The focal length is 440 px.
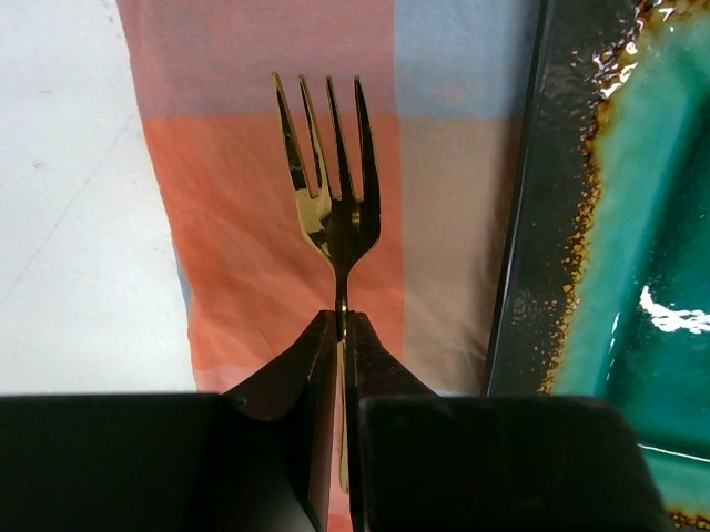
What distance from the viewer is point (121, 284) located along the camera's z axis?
215mm

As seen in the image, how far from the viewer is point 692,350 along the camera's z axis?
13.7 centimetres

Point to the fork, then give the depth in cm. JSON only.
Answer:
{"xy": [338, 227], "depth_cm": 12.8}

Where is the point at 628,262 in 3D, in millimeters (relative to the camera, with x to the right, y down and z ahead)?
(81, -3, 129)

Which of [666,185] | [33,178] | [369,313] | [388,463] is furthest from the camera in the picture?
[33,178]

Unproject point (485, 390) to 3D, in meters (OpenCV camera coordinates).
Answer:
(0.047, 0.043, 0.159)

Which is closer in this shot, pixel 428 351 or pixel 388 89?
pixel 388 89

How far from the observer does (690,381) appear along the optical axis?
0.141 m

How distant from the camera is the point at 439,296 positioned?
0.158m

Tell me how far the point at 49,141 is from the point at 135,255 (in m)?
0.061

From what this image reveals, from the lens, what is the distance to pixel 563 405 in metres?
0.033

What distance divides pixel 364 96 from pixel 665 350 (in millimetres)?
125

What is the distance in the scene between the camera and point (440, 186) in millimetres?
140

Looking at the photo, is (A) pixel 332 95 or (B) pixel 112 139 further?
(B) pixel 112 139

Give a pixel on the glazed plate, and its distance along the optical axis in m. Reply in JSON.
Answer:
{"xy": [655, 200], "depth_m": 0.120}

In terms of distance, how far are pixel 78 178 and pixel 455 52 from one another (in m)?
0.172

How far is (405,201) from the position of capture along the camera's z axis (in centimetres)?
14.5

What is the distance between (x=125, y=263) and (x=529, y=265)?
181 mm

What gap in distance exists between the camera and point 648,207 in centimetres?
12.1
